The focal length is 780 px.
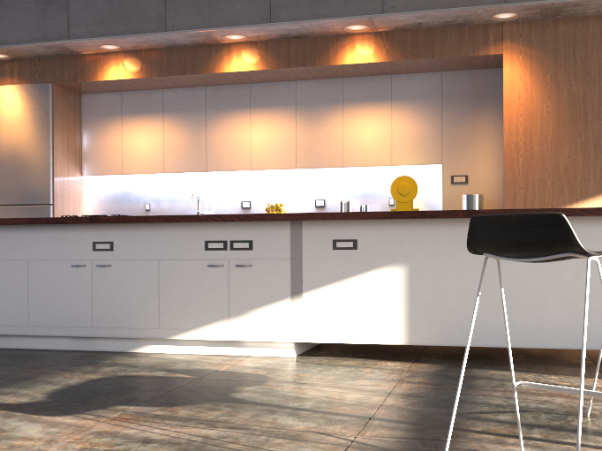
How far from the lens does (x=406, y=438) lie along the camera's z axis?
2.97m

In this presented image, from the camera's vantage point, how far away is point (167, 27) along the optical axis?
7.22m

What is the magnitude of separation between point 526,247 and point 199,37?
5651 mm

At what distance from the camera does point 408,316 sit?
4.99m

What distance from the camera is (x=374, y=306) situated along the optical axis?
5044 mm

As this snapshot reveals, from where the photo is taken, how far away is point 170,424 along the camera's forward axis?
3211 millimetres

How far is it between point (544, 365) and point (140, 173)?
5.03 metres

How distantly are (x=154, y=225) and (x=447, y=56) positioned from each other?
322 centimetres

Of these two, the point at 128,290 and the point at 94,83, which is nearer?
the point at 128,290

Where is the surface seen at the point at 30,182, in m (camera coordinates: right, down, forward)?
(-2.78, -0.44, 8.03)

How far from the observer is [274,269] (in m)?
5.22

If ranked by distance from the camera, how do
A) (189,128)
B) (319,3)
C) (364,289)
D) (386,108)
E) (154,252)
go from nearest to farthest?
1. (364,289)
2. (154,252)
3. (319,3)
4. (386,108)
5. (189,128)

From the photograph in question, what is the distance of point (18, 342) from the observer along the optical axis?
18.9 feet

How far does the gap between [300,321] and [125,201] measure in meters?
4.12

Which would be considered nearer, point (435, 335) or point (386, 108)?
point (435, 335)

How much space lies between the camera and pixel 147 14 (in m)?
7.28

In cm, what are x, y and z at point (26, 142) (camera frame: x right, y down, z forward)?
(-282, -85, 805)

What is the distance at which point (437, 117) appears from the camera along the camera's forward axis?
7.62 m

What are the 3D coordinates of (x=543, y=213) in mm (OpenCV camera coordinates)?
(684, -34, 2214)

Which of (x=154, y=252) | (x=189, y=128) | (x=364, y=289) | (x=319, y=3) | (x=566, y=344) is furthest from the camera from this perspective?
(x=189, y=128)

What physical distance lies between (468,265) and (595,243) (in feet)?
2.50

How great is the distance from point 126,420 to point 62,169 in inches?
212

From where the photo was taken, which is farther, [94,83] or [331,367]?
[94,83]
